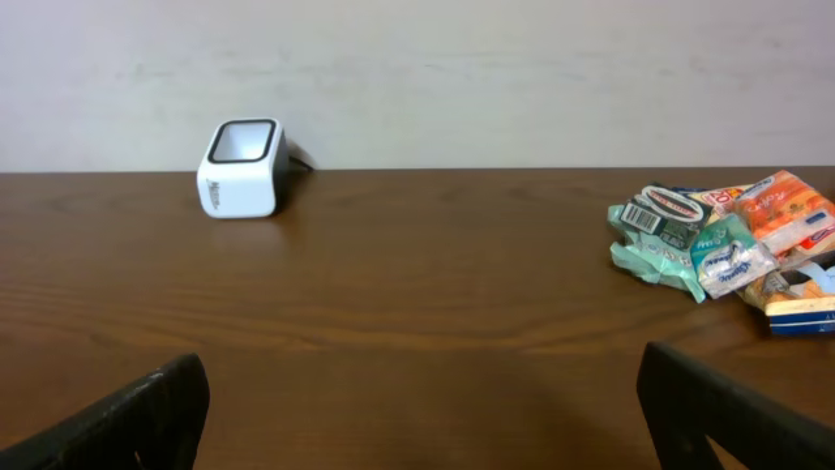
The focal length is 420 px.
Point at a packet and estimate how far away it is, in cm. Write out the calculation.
Position in the image: (659, 263)
Edges: (639, 277), (664, 243)
Size in pixels = √((664 − 639)² + (277 − 243)²) = 42 px
True size ≈ 3.9 cm
Distance from the camera = focal length × true size / size in pixels = 420 × 3.9 / 42 = 39.0 cm
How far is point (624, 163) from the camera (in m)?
0.613
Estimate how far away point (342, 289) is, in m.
0.389
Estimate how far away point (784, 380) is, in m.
0.291
